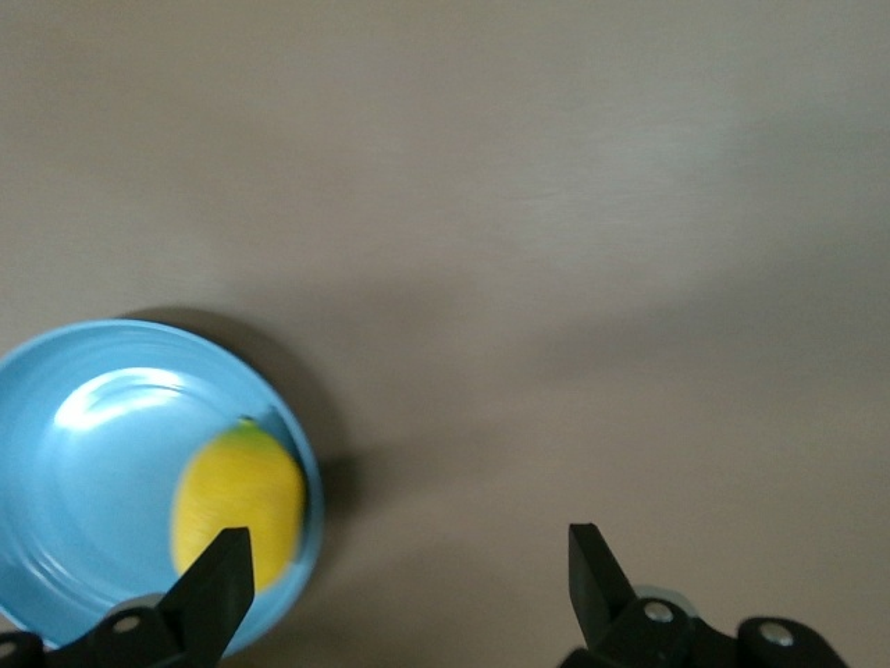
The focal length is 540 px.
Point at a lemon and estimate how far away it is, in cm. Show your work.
Location: (242, 480)
Edge pixels: (178, 487), (302, 516)
Size in the image = sqrt((302 - 178)^2 + (516 - 487)^2) = 127 px
Physical size ≈ 6.1 cm
Depth = focal length * physical size / size in the image = 540 * 6.1 / 127 = 25.9 cm
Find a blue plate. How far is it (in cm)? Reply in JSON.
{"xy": [109, 402], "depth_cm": 29.1}
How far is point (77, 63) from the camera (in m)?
0.270
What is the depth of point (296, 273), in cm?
28.9
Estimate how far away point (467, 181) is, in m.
0.281
